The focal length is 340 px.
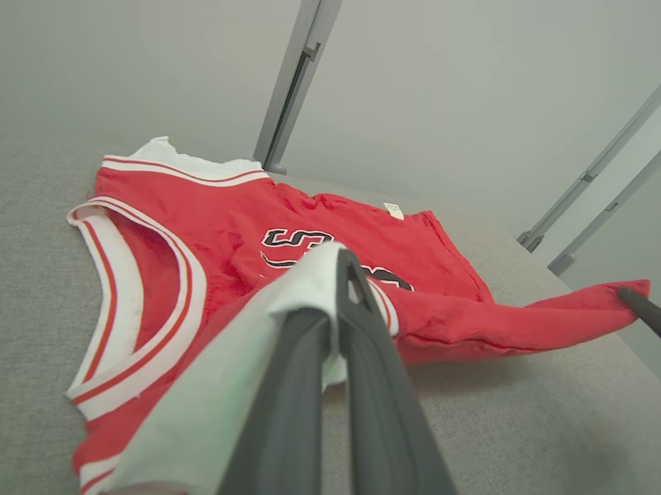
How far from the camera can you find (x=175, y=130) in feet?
2.129

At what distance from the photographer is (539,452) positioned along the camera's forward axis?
0.887 feet

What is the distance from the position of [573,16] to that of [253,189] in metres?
0.884

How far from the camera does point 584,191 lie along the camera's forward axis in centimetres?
116.3

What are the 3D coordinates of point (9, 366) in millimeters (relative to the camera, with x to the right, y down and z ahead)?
(-161, 60, 168)

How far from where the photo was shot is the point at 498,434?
265mm

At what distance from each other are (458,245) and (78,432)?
0.462 metres

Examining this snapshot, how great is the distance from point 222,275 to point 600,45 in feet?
3.553

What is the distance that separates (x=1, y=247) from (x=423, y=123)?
799 millimetres

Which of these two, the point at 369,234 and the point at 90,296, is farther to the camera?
the point at 369,234

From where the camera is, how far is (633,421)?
0.354 metres

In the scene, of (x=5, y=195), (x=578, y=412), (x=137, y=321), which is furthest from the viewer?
(x=578, y=412)

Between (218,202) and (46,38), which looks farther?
(46,38)

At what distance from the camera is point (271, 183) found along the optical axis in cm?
38.0

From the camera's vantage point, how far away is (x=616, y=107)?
96.3cm

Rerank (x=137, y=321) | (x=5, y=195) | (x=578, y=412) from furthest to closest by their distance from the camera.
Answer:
(x=578, y=412) → (x=5, y=195) → (x=137, y=321)

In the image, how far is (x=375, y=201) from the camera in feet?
1.691

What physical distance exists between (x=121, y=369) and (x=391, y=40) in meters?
0.712

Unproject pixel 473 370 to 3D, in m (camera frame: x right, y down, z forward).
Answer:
(0.129, 0.112, 0.301)

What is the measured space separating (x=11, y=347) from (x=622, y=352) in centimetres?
66.2

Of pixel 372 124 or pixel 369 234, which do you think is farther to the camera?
pixel 372 124

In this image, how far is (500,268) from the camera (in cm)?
49.5

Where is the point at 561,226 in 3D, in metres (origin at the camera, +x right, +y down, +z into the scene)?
(0.877, -0.079, 1.236)
